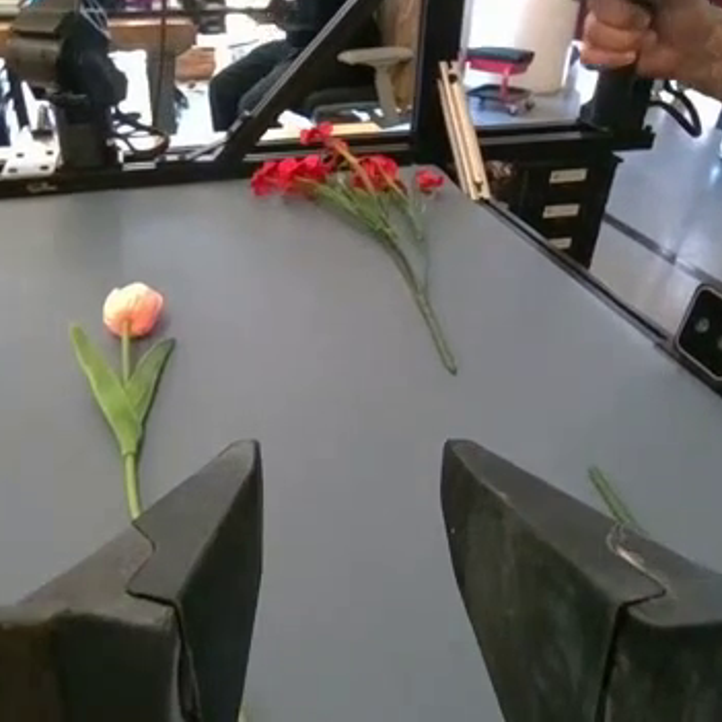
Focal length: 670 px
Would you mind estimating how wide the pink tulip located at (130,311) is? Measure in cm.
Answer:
About 3.6 centimetres.
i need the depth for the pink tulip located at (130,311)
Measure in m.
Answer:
About 0.424 metres.
